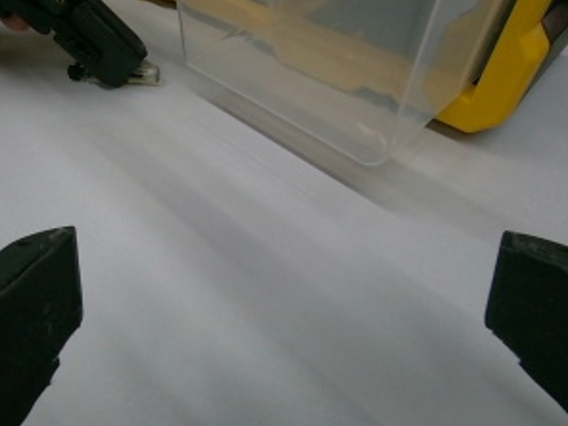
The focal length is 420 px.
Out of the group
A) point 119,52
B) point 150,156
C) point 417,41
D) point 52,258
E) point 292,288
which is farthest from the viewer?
point 119,52

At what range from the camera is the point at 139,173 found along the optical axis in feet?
0.61

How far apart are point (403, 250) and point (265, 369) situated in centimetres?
7.2

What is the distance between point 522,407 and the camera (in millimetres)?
132

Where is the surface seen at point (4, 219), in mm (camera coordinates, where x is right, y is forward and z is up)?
(-116, 162, -3)

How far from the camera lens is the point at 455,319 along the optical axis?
0.492 ft

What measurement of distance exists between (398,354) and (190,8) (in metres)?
0.17

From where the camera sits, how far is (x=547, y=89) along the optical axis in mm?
253

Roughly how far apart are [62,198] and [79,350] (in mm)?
73

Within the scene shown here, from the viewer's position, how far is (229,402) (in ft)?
0.41

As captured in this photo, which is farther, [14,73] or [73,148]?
[14,73]

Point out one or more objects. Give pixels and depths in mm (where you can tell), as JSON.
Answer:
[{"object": "tube", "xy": [144, 71], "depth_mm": 230}, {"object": "clear drawer", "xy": [296, 66]}]

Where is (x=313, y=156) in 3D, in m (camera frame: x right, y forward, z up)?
(0.014, 0.201, 0.027)

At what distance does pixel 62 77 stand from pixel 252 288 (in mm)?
182

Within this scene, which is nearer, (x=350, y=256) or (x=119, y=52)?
(x=350, y=256)

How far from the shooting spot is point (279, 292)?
15.1cm

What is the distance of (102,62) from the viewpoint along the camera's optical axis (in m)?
0.22

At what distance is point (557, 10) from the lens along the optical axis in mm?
188
